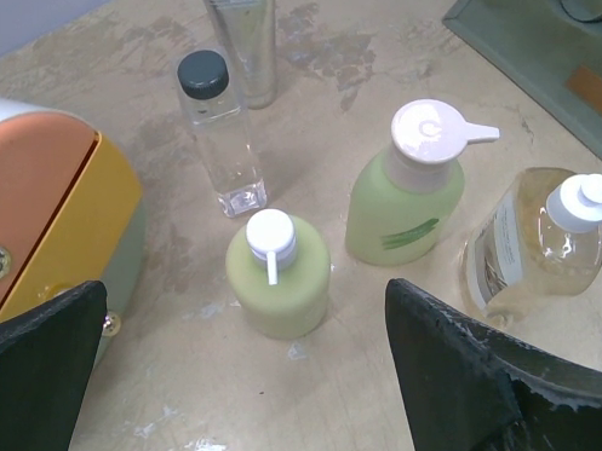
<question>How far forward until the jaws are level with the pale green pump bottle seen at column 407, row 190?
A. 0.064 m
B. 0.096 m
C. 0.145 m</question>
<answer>C. 0.145 m</answer>
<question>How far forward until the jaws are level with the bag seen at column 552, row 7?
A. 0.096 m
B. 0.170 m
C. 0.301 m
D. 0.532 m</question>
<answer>C. 0.301 m</answer>
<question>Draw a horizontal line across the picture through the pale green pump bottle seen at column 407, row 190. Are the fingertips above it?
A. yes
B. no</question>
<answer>B. no</answer>
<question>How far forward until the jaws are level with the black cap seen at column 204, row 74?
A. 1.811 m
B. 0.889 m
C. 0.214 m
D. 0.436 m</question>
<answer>C. 0.214 m</answer>
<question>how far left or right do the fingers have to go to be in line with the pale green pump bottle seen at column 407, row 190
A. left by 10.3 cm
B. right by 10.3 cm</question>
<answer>B. right by 10.3 cm</answer>
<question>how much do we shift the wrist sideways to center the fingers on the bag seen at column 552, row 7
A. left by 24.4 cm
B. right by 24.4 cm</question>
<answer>B. right by 24.4 cm</answer>
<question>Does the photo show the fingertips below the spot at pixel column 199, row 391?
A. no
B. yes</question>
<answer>A. no</answer>
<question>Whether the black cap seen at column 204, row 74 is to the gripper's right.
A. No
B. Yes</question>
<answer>A. No</answer>
